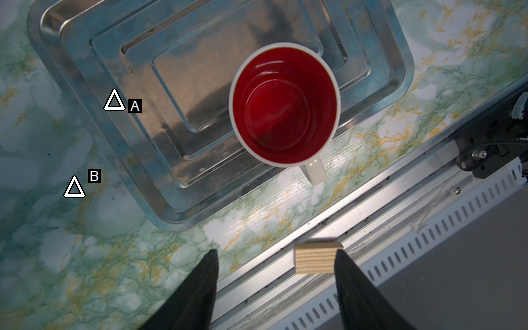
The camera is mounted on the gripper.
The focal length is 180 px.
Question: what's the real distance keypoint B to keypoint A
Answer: 4.1 inches

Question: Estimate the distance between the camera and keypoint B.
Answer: 8.2 inches

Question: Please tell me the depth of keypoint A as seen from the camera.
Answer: 7.9 inches

